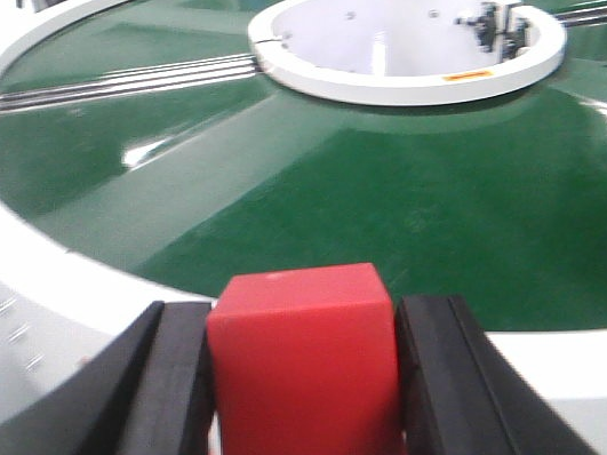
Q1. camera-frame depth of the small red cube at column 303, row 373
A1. 11.1 cm

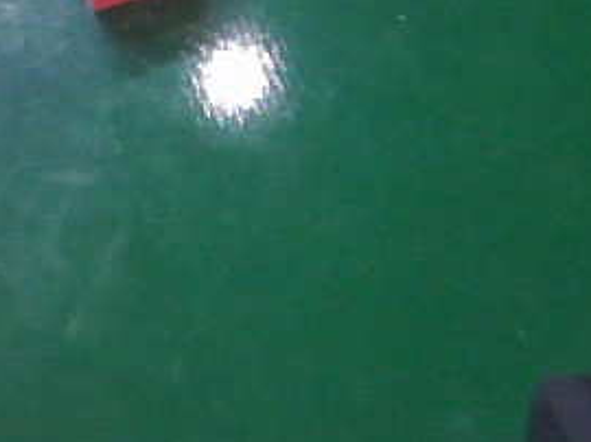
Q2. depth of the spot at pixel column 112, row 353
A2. 29.6 cm

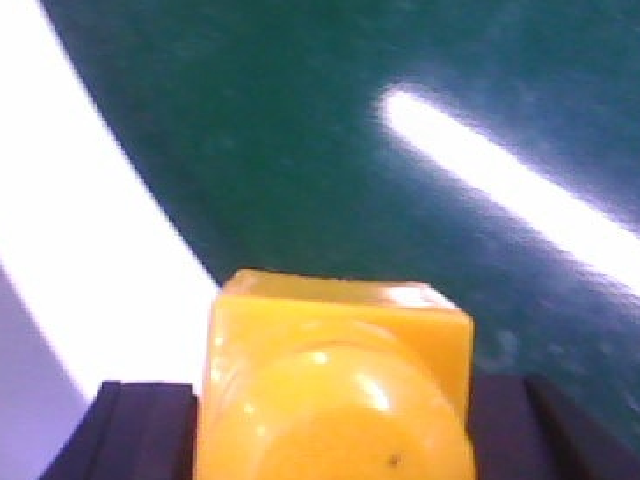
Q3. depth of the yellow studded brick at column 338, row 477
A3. 8.9 cm

